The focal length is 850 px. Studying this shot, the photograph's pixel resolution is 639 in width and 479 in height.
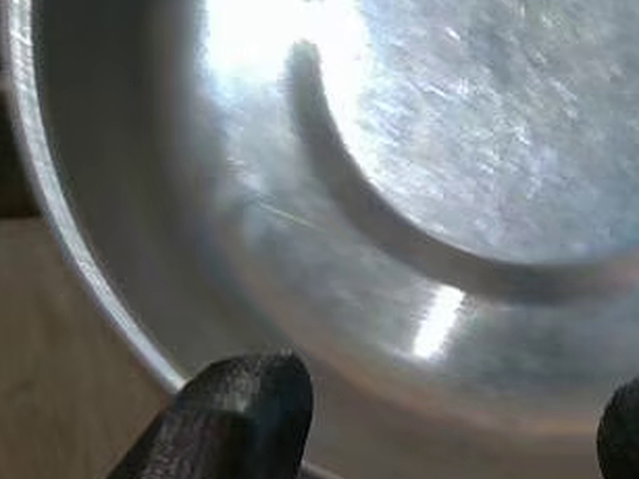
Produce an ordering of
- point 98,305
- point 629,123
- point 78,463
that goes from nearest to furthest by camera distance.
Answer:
point 98,305 < point 629,123 < point 78,463

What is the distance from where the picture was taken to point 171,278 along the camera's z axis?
14.7 centimetres

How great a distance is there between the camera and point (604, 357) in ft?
0.479

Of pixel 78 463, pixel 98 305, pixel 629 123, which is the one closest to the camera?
pixel 98 305

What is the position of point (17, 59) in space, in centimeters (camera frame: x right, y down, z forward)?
(-4.8, -2.8, 14.4)

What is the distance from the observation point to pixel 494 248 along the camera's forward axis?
15.6 cm

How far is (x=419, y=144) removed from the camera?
0.523 feet

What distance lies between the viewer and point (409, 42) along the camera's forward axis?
0.162 m

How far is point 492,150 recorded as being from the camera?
157mm

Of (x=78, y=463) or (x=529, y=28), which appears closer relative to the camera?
(x=529, y=28)

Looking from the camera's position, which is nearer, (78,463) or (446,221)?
(446,221)

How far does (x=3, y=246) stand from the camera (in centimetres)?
62.8

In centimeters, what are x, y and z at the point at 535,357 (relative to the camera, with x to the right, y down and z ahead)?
(3.9, 2.1, 14.9)

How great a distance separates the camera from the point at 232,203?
0.160 meters

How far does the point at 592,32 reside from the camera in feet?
0.512

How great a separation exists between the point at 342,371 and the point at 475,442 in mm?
26

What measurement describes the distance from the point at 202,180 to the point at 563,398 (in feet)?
0.248

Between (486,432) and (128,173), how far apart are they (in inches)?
3.00

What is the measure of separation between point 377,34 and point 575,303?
2.45 inches

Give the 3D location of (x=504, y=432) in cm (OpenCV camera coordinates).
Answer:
(3.2, 3.3, 14.1)

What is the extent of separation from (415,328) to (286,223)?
0.031 m

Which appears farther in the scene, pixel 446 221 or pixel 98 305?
pixel 446 221
